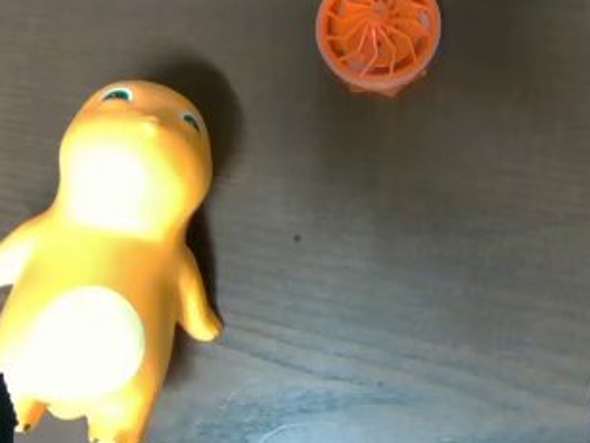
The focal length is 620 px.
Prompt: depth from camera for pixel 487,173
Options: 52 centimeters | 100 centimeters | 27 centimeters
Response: 27 centimeters

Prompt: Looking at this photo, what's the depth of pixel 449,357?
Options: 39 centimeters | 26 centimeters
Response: 26 centimeters

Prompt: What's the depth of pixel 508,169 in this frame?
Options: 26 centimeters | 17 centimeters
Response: 26 centimeters

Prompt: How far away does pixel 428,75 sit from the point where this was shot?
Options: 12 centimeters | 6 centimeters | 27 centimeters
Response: 27 centimeters

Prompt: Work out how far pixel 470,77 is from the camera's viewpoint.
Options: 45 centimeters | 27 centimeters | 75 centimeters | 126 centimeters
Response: 27 centimeters

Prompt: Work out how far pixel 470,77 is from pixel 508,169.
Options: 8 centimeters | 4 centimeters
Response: 4 centimeters

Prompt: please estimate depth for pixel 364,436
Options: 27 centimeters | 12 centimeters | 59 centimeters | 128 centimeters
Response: 27 centimeters

